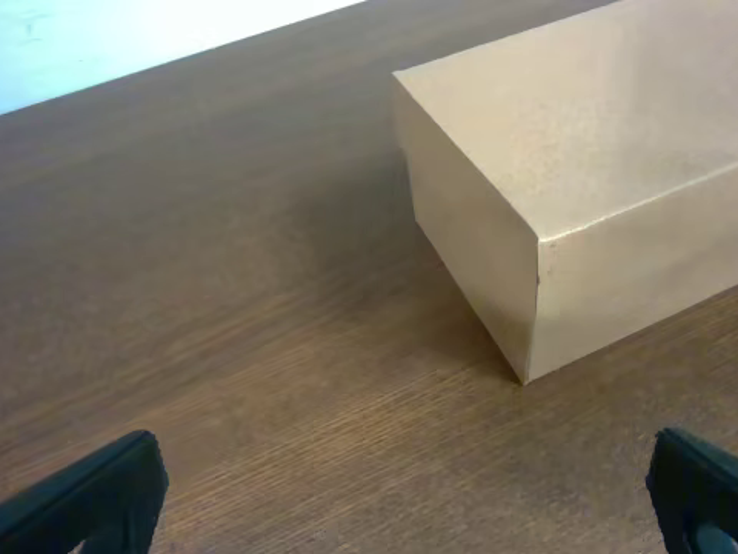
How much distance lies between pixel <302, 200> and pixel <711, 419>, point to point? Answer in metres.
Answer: About 0.274 metres
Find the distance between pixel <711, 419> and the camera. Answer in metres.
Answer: About 0.206 metres
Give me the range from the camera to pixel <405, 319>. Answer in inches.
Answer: About 10.8 inches
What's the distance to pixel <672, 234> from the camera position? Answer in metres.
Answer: About 0.181 metres
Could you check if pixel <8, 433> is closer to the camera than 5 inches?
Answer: Nope
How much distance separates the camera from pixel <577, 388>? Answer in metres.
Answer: About 0.228 metres
